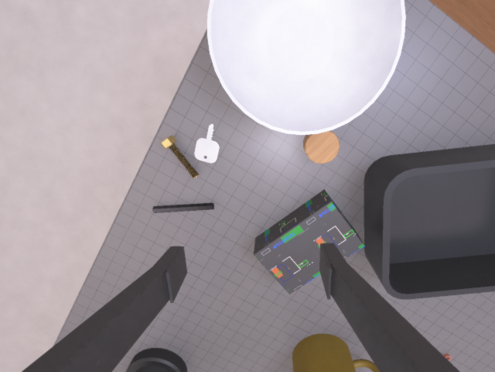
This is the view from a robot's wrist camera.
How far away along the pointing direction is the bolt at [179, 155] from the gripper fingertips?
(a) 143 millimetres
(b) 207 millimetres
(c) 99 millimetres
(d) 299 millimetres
(b)
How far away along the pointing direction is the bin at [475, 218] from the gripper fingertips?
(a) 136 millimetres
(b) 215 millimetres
(b)
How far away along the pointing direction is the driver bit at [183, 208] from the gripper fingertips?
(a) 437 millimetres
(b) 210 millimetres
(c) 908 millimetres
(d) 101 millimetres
(b)
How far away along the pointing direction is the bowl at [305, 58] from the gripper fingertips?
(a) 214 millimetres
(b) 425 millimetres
(a)
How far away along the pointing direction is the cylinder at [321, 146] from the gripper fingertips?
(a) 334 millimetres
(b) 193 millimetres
(b)
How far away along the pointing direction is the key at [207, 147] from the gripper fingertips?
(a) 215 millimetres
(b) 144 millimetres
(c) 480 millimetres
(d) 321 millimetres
(a)
